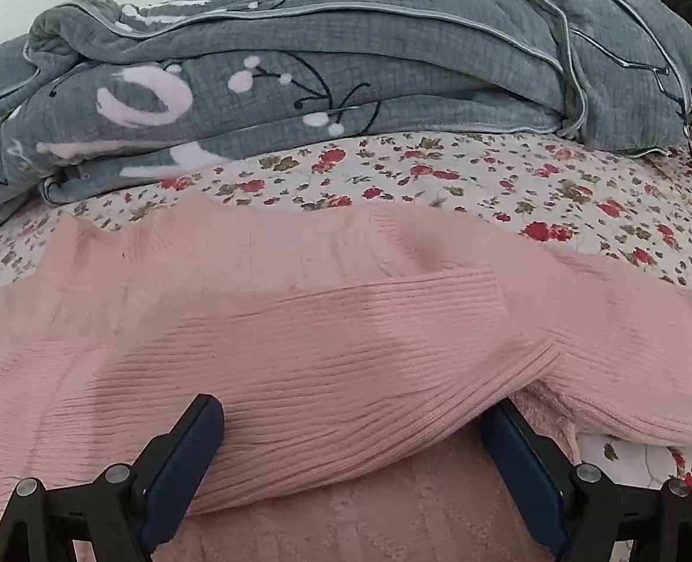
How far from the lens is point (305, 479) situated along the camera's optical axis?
0.309 ft

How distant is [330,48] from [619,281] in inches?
11.47

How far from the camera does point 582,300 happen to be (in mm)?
143

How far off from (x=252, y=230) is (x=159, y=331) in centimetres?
9.4

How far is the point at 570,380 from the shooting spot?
0.349 ft

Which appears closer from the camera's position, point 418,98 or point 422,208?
point 422,208

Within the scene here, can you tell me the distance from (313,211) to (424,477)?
173 millimetres

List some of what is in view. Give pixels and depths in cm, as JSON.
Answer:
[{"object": "pink knit sweater", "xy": [300, 339], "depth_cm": 13.2}, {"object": "floral bed sheet", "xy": [563, 187], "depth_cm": 25.9}, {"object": "rumpled grey quilt", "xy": [300, 70], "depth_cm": 28.5}]

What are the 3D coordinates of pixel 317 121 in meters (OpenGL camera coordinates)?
(-0.026, 0.147, -0.310)

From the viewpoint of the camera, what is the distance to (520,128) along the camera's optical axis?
346 millimetres

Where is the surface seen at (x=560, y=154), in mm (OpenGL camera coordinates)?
(220, 134, -309)

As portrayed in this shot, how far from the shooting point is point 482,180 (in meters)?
0.265

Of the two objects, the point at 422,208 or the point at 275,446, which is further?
the point at 422,208

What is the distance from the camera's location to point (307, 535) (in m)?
0.085

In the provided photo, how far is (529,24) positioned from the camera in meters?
0.292

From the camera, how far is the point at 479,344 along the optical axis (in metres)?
0.121

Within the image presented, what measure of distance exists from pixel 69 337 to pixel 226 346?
105 millimetres

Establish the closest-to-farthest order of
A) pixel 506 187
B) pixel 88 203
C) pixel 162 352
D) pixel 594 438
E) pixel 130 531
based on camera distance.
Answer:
pixel 130 531
pixel 594 438
pixel 162 352
pixel 506 187
pixel 88 203
